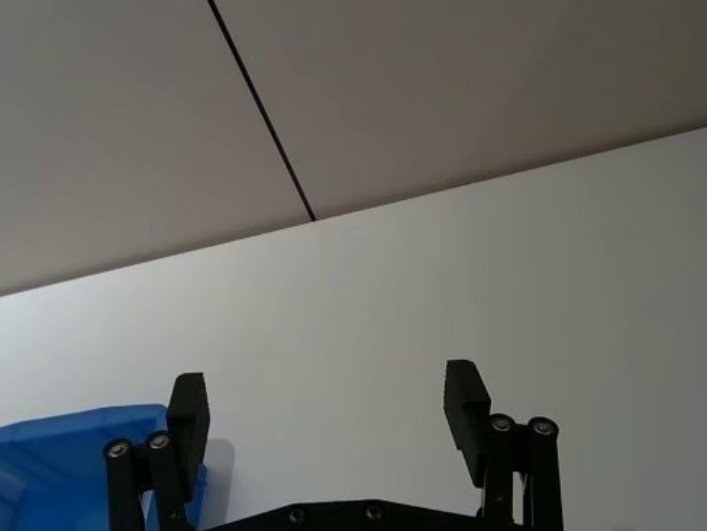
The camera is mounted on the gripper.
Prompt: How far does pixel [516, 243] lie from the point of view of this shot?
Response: around 0.471 m

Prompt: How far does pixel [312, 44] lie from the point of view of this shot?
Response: around 0.429 m

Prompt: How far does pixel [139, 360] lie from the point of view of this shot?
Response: around 0.505 m

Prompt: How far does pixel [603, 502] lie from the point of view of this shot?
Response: around 0.333 m

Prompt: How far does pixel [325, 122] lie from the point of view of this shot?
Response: around 0.483 m

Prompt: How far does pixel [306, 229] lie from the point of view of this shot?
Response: around 0.551 m

